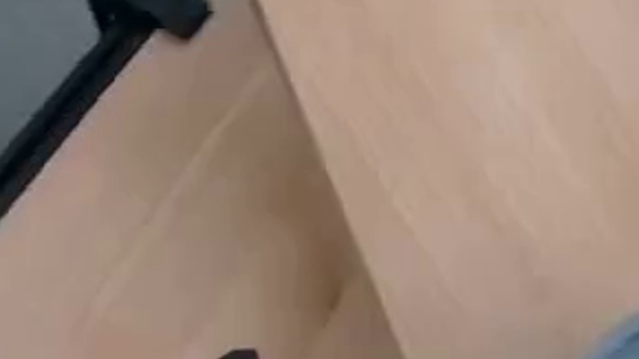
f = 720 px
Input: From the camera's viewpoint, is the spot at (42, 249) closer in than the spot at (446, 289)?
Output: no
Input: Who is nearer to the camera, the spot at (274, 135) or the spot at (406, 289)? Reply in plain English.
Output: Measured from the camera, the closer of the spot at (274, 135) and the spot at (406, 289) is the spot at (406, 289).
Input: Please tell me the depth of the spot at (126, 267) as seen from the camera. Answer in cm. Reply in plain English.
Output: As far as I can tell, the spot at (126, 267) is 31.7 cm from the camera.
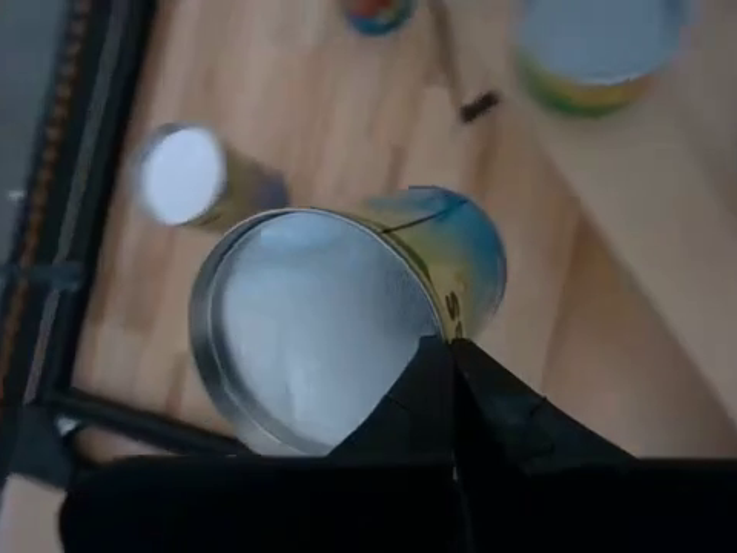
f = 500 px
Input: From the camera's viewpoint, is the spot at (217, 374) closer in than the spot at (76, 145)?
Output: yes
Input: Who is nearer to the camera, the spot at (33, 261) or the spot at (651, 410)? Reply in plain English.
Output: Measured from the camera, the closer of the spot at (33, 261) and the spot at (651, 410) is the spot at (651, 410).
Input: Please tell me the depth of the spot at (57, 351) as seen from the camera. Answer in cm. Reply in plain English.
Output: As far as I can tell, the spot at (57, 351) is 44.4 cm from the camera.
